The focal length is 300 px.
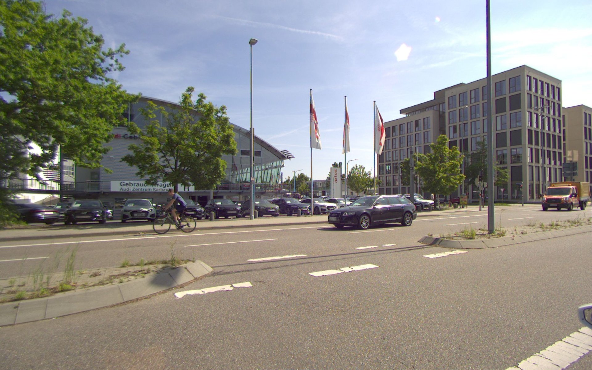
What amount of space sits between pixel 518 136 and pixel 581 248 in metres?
66.2

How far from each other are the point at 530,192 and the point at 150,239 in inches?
2896

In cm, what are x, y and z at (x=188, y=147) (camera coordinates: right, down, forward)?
(-544, -189, 1503)

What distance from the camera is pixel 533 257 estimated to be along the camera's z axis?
21.3ft

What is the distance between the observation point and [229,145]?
19174mm

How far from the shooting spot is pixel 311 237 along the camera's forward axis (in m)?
9.91

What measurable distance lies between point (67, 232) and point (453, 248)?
1336 centimetres

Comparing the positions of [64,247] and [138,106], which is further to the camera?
[138,106]

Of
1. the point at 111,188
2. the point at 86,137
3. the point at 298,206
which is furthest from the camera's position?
the point at 111,188

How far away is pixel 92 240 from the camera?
9.71 m

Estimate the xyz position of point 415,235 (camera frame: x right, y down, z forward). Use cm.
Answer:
(379, 151, 980)

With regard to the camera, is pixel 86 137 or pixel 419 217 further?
pixel 419 217

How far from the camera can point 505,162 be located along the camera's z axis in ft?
207

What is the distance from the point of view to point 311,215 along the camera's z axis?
62.7 ft

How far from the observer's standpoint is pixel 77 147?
13400 millimetres

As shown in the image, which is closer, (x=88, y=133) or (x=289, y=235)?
(x=289, y=235)

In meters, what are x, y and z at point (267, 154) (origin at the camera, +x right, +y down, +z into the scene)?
(-4.36, -4.45, 42.97)

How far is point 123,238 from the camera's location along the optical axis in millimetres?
10126

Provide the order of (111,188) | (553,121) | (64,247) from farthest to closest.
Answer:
(553,121)
(111,188)
(64,247)

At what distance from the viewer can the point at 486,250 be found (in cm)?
729

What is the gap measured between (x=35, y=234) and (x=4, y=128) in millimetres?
7558

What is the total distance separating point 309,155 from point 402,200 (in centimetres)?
818

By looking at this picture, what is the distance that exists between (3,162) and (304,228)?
636 inches
